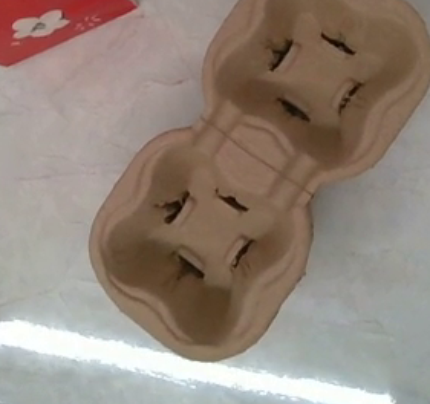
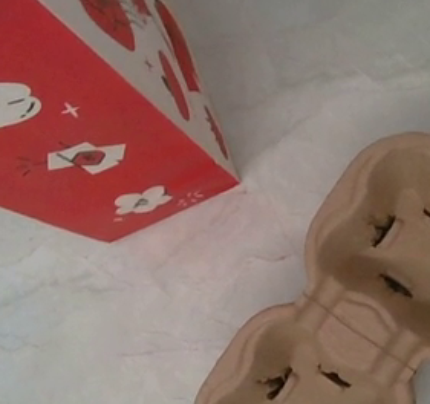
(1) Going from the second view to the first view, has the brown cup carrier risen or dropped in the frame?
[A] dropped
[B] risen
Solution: [B]
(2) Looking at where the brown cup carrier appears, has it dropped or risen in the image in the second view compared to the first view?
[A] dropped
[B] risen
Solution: [A]
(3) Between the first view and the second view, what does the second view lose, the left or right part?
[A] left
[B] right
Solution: [B]
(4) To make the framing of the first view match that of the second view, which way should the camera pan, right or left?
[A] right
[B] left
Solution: [B]
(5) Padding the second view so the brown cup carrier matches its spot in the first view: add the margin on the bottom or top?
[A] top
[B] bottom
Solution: [B]
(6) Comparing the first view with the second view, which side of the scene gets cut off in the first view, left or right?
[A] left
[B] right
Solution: [A]
